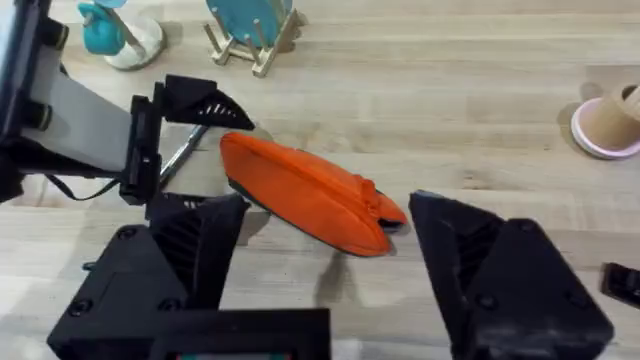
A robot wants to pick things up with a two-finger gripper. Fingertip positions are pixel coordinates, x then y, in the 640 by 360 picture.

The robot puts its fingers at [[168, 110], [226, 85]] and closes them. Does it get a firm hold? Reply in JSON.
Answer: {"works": false, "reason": "finger_hits_object"}

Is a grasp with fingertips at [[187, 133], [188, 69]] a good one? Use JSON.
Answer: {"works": true}

